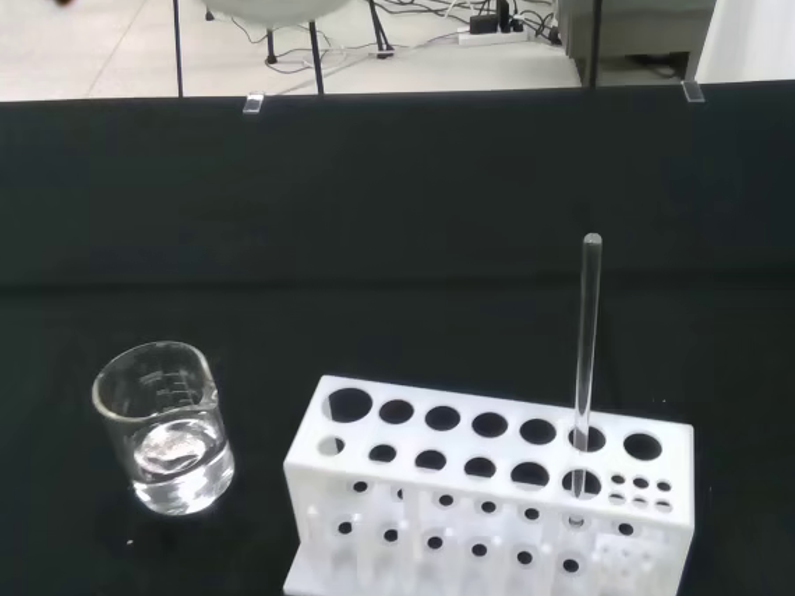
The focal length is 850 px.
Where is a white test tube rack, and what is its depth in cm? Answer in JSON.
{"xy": [490, 515], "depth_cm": 54.9}
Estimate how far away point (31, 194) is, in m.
0.848
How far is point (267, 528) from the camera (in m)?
0.556
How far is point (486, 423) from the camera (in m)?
0.512
